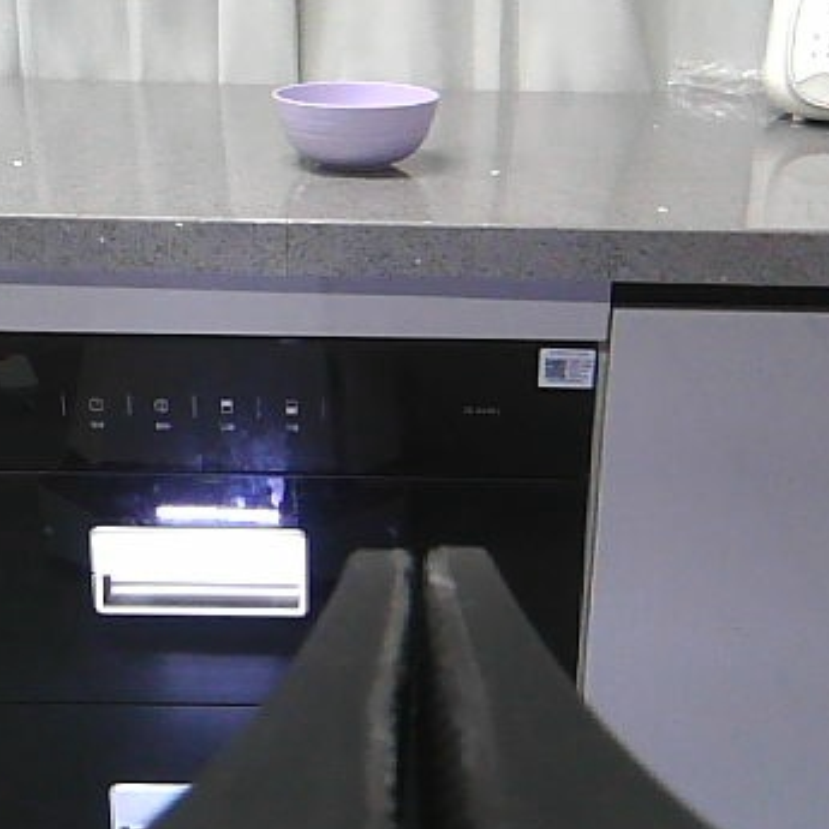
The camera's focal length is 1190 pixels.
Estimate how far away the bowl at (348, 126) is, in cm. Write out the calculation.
True span: about 11.2 cm
Opposite edges: (284, 126), (428, 126)
Span in pixels = 428 - 284 = 144 px
Distance = focal length * true span / span in pixels = 1190 * 11.2 / 144 = 92.6 cm
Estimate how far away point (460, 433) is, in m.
0.87
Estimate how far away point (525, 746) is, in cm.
8.1
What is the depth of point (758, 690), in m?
0.95
